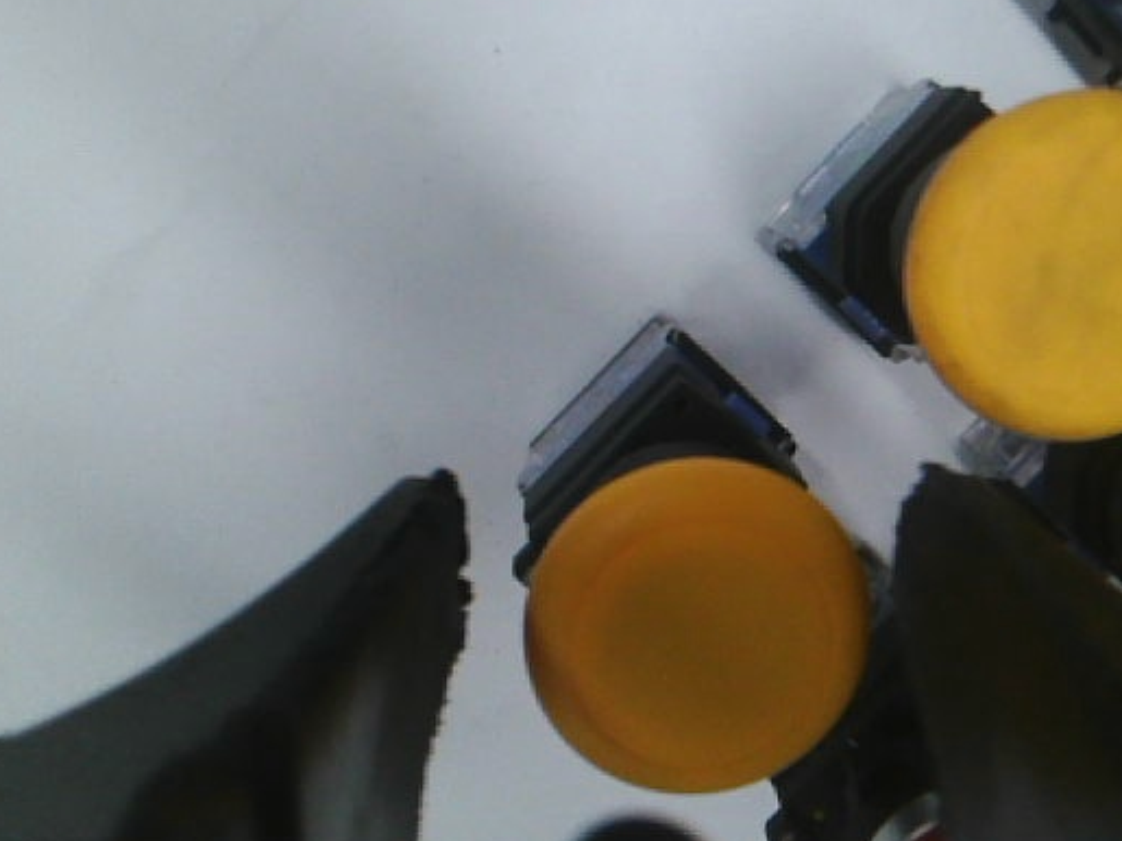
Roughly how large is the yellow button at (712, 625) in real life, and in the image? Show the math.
True size ≈ 3.8 cm
Edges: (526, 625), (866, 625)
Size in pixels = 866 - 526 = 340 px
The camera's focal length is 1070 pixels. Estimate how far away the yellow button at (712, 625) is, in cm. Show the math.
Depth = focal length × true size / size in pixels = 1070 × 3.8 / 340 = 12.0 cm
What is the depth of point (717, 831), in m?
0.205
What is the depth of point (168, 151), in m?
0.176
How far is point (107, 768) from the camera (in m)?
0.065
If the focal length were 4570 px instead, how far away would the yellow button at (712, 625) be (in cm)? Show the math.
Depth = focal length × true size / size in pixels = 4570 × 3.8 / 340 = 51.1 cm
